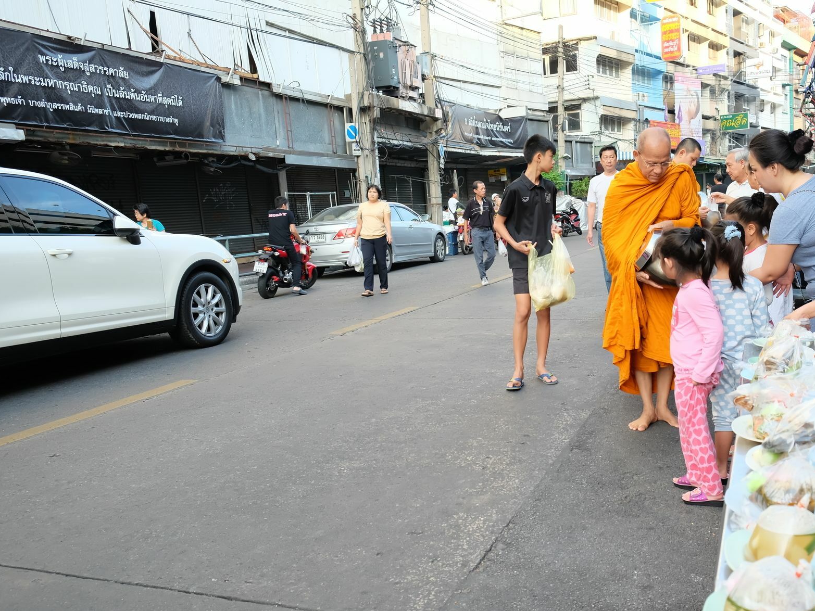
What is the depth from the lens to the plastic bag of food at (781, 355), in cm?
248.0
